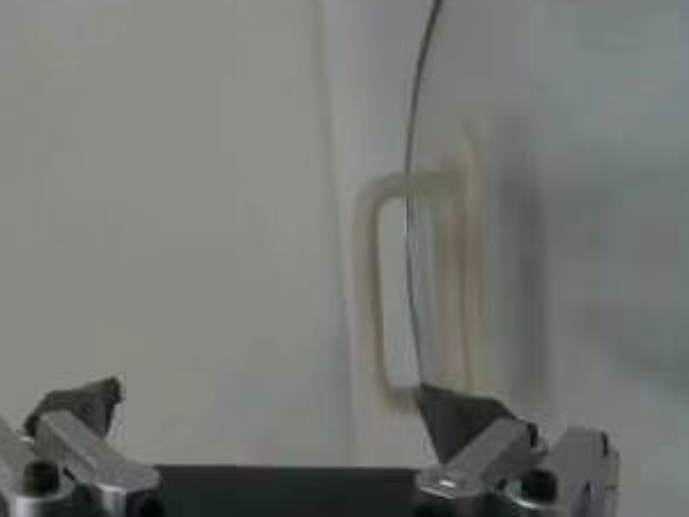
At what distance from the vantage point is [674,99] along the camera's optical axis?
22.3 centimetres

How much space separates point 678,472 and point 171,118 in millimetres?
512

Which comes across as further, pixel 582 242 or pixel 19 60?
pixel 19 60

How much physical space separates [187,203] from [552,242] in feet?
1.364

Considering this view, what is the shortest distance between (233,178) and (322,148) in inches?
3.30

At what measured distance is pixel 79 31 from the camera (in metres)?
0.630

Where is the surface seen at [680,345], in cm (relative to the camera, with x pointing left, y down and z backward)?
(-9.5, 2.5, -23.4)

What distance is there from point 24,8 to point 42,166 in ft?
0.460

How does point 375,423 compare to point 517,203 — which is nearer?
point 517,203

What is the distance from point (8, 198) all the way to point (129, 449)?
0.795 feet

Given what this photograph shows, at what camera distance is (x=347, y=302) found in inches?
26.49

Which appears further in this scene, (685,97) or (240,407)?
(240,407)

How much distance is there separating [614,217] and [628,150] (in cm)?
2.3

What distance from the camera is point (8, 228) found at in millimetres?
623

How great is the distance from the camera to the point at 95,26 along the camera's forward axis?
0.633m

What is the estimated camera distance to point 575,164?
278 mm

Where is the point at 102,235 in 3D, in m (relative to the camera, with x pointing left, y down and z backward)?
(0.212, -0.020, -0.640)

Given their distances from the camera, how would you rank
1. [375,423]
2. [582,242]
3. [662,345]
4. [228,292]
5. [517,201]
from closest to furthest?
[662,345] → [582,242] → [517,201] → [375,423] → [228,292]

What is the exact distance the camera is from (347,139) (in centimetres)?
61.0

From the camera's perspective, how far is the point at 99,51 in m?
0.635

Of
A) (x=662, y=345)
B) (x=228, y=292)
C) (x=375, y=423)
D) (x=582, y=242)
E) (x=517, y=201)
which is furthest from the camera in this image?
(x=228, y=292)

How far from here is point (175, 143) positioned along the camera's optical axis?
0.650 metres

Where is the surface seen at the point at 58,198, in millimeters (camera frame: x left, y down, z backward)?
(249, -52, -631)
